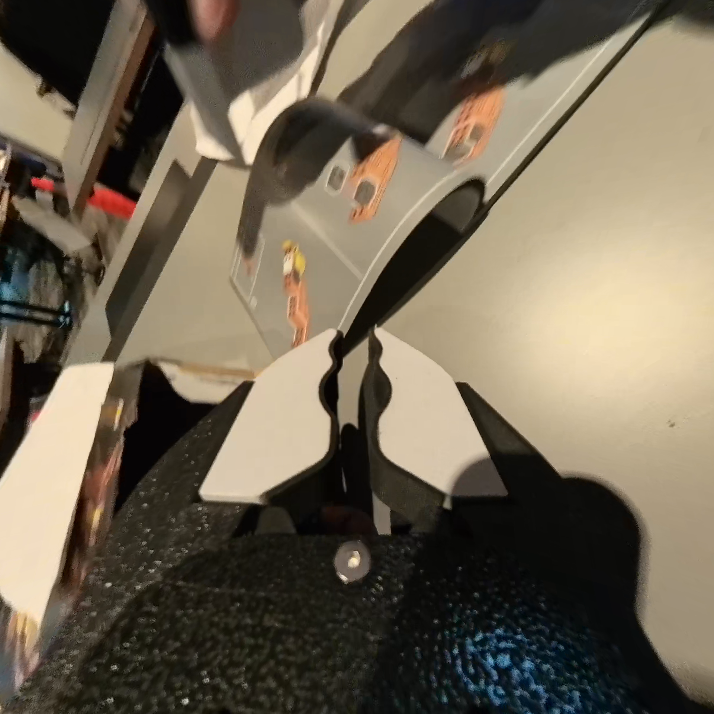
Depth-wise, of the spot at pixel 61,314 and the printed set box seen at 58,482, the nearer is the printed set box seen at 58,482.
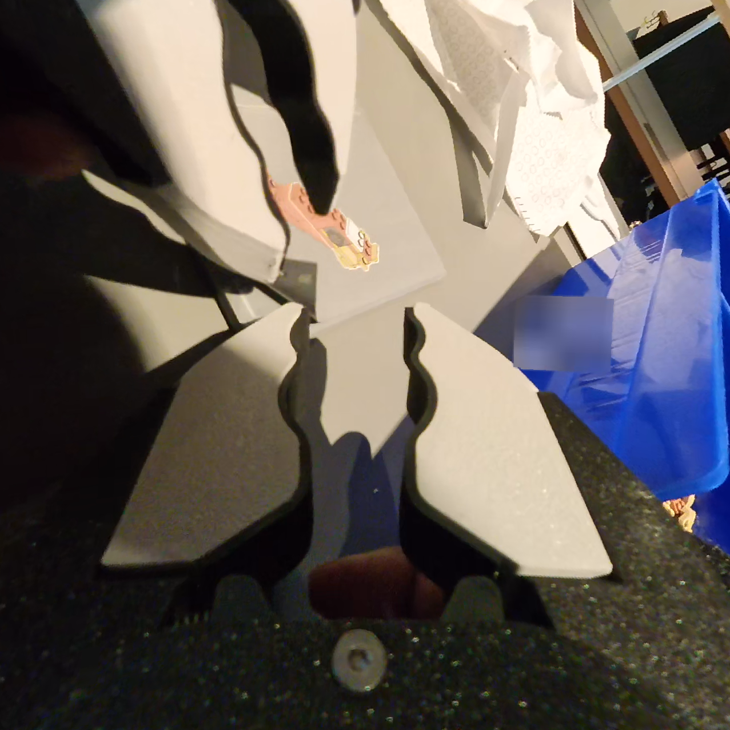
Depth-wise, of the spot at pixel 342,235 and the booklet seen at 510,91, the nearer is the spot at pixel 342,235.
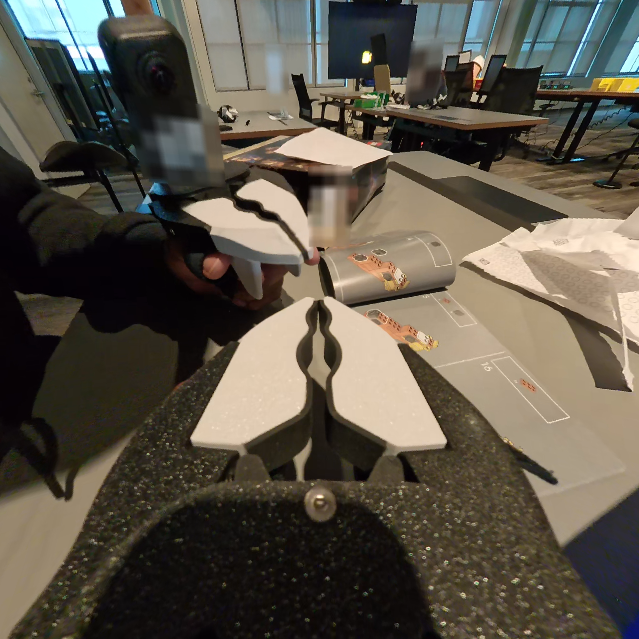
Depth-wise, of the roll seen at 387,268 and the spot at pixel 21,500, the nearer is the spot at pixel 21,500.
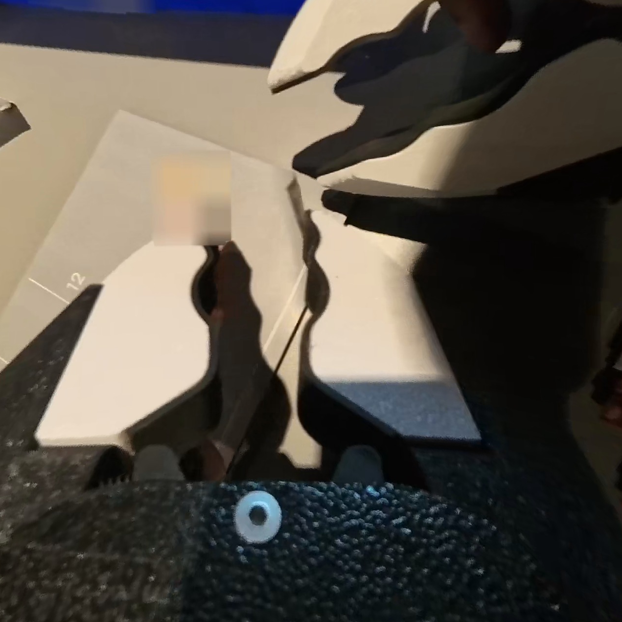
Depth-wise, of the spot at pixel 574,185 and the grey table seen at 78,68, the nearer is the spot at pixel 574,185.
